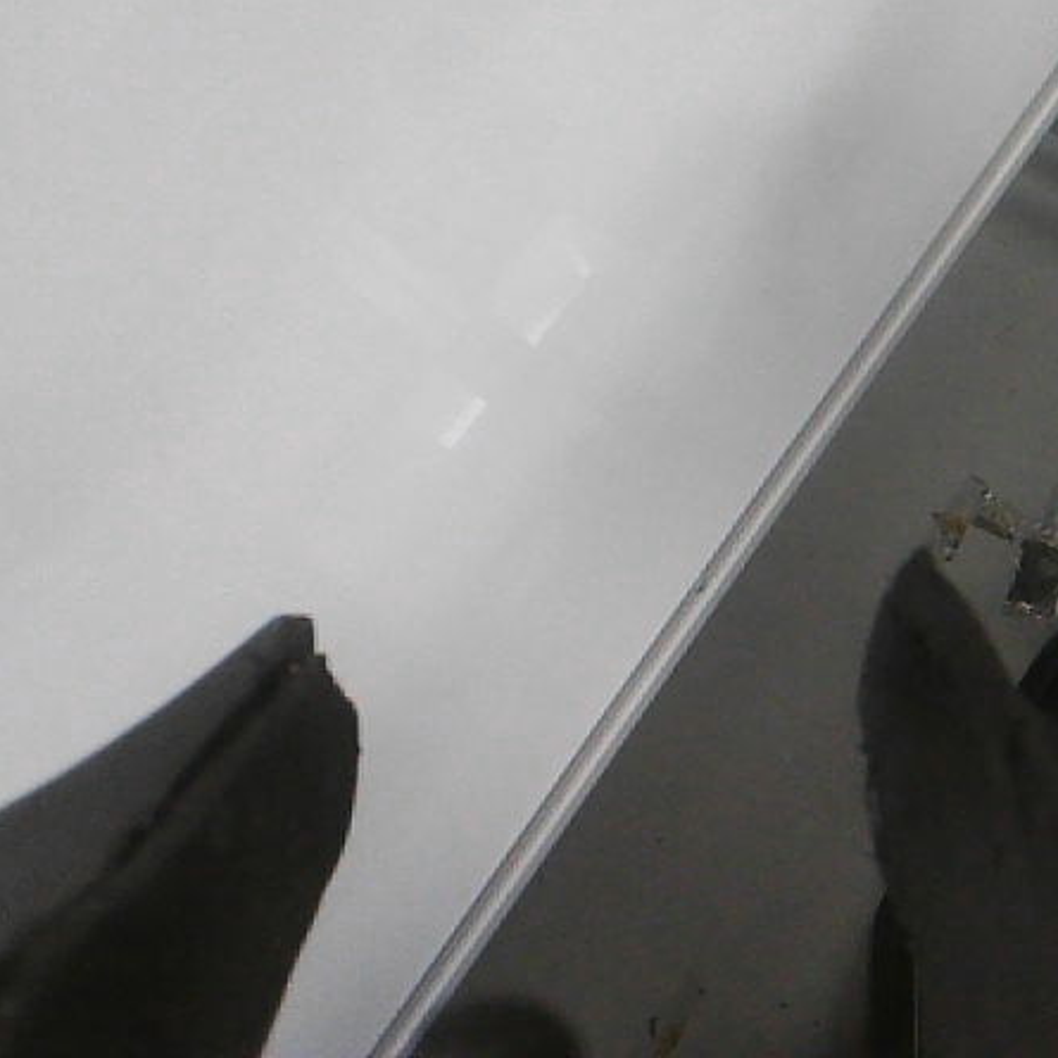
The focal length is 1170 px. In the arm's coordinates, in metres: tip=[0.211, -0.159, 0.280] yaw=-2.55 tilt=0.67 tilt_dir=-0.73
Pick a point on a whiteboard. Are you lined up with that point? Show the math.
Whiteboard: at (203, 203)
Where the gripper would land, going straight down: (772, 792)
Gap right in the image ≈ -0.126 m
Gap up in the image ≈ 0.139 m
Image right, in the arm's axes = (cos(yaw), sin(yaw)) = (cos(-2.55), sin(-2.55)) = (-0.830, -0.558)
Image up, in the arm's axes = (-sin(yaw), cos(yaw)) = (0.558, -0.830)
Move = gap right × image right + gap up × image up = -0.126 × (-0.830, -0.558) + 0.139 × (0.558, -0.830) = (0.182, -0.045) m
New position = tip + move = (0.211, -0.159) + (0.182, -0.045) = (0.393, -0.204) m
Length of the move = √(0.182² + (-0.045)²) = 0.187 m
Lined up (within 0.02 m)? 0.187 ≥ 0.02, so no
